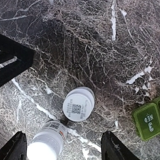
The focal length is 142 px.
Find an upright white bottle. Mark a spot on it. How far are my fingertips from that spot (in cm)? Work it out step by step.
Where the fingertips would meet: pixel (63, 139), depth ≈ 9.4 cm
Upright white bottle: pixel (78, 104), depth ≈ 11.6 cm
Forward = object depth - fingertip depth = 11.6 - 9.4 = 2.2 cm
Right of the fingertips ≈ 1.2 cm
Down from the fingertips ≈ -2.1 cm
Straight-line distance = √(forward² + right² + down²) = √(2.2² + 1.2² + (-2.1)²) = 3.3 cm
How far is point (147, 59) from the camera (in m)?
0.15
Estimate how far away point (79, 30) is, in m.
0.17
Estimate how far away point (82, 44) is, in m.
0.17
